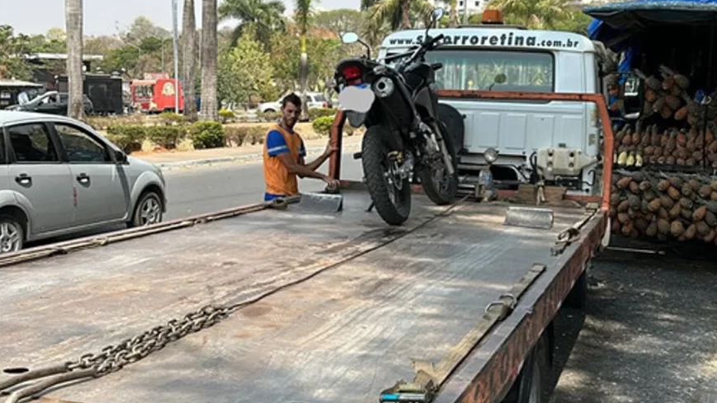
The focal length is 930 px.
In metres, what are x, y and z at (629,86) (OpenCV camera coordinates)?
(3.99, -1.70, 13.70)

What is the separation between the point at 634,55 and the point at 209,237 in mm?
7946

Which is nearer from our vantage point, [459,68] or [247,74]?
[459,68]

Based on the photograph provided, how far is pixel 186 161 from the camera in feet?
71.2

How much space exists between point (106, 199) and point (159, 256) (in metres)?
5.30

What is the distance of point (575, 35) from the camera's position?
8.69m

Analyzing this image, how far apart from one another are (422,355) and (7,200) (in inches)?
256

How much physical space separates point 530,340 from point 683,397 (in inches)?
101

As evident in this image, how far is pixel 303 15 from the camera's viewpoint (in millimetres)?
47553

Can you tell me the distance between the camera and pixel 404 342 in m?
3.35

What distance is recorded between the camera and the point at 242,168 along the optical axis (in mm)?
21307

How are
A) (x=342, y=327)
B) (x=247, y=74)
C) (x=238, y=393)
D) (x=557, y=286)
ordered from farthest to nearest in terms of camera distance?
(x=247, y=74) > (x=557, y=286) > (x=342, y=327) > (x=238, y=393)

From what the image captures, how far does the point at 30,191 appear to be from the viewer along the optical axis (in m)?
8.94

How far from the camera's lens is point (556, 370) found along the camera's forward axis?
245 inches

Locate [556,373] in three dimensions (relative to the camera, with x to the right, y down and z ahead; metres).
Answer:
(1.31, 1.14, 6.16)

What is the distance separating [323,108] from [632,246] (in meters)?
38.1

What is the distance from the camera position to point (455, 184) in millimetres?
7687

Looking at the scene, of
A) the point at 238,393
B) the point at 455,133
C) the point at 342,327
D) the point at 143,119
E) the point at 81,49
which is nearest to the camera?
the point at 238,393

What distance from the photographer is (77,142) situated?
31.8 feet

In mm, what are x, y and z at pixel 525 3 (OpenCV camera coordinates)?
(7477, -8884, 41708)

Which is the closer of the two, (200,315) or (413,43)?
(200,315)

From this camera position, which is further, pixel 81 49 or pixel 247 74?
pixel 247 74

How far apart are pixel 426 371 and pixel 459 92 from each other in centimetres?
582
